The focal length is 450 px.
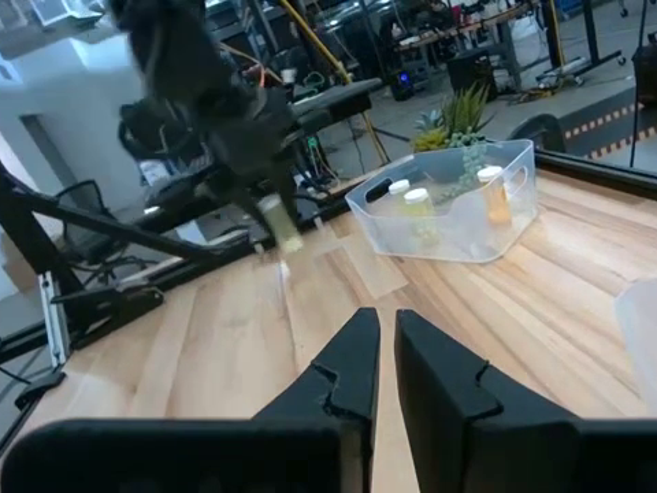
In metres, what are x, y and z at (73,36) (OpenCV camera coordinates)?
(-2.305, -1.903, 4.118)

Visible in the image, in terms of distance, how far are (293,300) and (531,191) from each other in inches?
11.78

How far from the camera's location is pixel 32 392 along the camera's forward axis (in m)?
0.580

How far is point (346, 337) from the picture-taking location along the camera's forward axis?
87 millimetres

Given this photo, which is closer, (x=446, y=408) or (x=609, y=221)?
(x=446, y=408)

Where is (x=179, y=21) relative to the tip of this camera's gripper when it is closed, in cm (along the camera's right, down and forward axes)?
(-11.9, -17.6, 20.5)

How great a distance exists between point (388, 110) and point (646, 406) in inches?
164.62

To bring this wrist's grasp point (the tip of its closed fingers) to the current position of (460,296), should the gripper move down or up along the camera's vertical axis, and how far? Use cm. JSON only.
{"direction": "down", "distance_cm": 2.7}

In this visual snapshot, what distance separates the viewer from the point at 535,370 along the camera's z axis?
0.298 meters

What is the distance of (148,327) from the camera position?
25.06 inches

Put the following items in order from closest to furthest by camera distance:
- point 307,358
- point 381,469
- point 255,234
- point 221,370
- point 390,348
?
1. point 381,469
2. point 390,348
3. point 307,358
4. point 221,370
5. point 255,234

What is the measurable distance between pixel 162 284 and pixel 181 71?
48.3cm

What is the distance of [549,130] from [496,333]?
469 mm

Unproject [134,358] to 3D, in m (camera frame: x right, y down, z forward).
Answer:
(-0.243, 0.141, 0.567)

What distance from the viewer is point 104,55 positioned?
420.9 centimetres

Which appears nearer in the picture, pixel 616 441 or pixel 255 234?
pixel 616 441

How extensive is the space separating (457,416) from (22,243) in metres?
0.807

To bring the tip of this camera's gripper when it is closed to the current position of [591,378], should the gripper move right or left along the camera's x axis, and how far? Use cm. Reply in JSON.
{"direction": "right", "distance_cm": 15.4}

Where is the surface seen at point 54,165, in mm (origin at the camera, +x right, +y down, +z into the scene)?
(-2564, -762, 4262)

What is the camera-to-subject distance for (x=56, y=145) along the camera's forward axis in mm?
4244

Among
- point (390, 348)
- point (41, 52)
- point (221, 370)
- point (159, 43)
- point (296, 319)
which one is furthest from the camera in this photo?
point (41, 52)

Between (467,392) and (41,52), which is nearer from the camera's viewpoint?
(467,392)

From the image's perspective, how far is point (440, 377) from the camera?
0.071 meters

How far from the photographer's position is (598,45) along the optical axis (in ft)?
13.202

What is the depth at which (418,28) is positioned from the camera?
4036 millimetres

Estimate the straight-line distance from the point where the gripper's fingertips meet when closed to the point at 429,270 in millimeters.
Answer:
377
